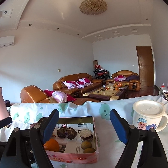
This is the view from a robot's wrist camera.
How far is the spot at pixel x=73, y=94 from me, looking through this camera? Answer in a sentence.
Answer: Seen from the camera, the spot at pixel x=73, y=94 lies at a depth of 2.14 m.
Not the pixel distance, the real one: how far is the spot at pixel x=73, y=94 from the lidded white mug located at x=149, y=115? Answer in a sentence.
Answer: Going straight from the spot at pixel x=73, y=94 to the lidded white mug located at x=149, y=115 covers 2.08 m.
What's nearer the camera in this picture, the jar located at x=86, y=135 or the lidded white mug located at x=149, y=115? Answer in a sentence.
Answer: Looking at the jar located at x=86, y=135 and the lidded white mug located at x=149, y=115, what sits nearer the lens is the lidded white mug.
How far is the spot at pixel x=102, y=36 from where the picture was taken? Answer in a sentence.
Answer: The distance from the camera to the spot at pixel x=102, y=36 is 3.69 m.
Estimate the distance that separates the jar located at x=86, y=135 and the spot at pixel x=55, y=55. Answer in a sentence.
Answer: In the real scene, the jar located at x=86, y=135 and the spot at pixel x=55, y=55 are separated by 3.08 m, point to point.
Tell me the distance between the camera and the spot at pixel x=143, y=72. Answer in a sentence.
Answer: Along the camera's viewing axis, the spot at pixel x=143, y=72 is 3.25 m out.
